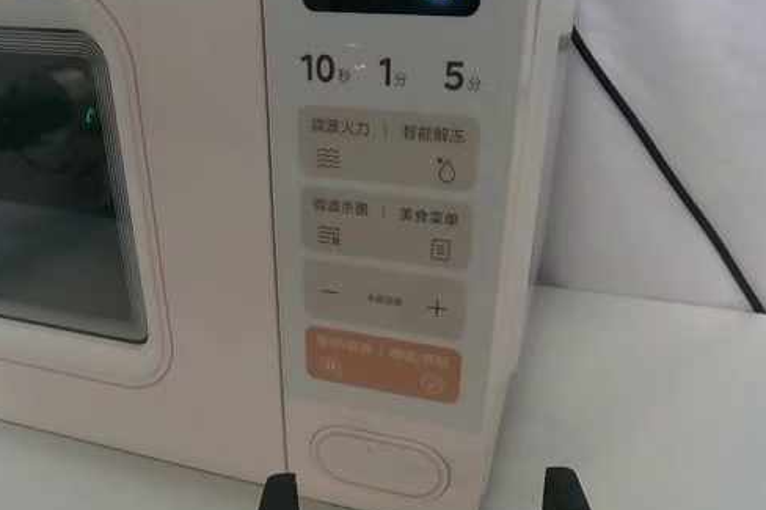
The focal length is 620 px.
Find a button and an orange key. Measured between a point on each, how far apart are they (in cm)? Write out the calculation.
Button: pixel (379, 463), depth ≈ 24.6 cm
Orange key: pixel (385, 363), depth ≈ 22.5 cm
Gap in the image plane ≈ 4.3 cm
Depth gap = 24.6 - 22.5 = 2.1 cm
Straight-line distance = sqrt(gap in the image plane^2 + depth gap^2) = sqrt(4.3^2 + 2.1^2) = 4.8 cm
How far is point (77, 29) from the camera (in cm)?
20.9
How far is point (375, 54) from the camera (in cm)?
18.2
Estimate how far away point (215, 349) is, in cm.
24.7
